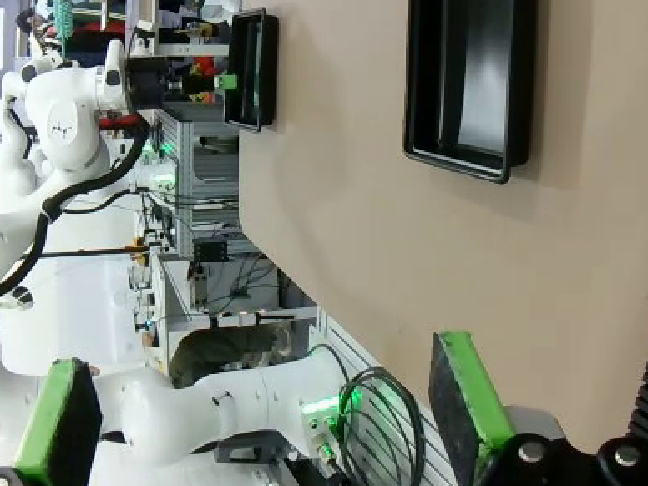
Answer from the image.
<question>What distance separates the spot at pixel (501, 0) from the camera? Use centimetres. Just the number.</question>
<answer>40.8</answer>
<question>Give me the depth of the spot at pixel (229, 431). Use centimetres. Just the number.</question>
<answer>97.5</answer>
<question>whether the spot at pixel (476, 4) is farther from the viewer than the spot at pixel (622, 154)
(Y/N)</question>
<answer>Y</answer>
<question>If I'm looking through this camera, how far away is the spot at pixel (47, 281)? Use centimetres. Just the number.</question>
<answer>251.8</answer>
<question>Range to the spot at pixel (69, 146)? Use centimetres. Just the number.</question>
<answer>88.9</answer>
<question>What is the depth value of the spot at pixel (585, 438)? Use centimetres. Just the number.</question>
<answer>36.8</answer>
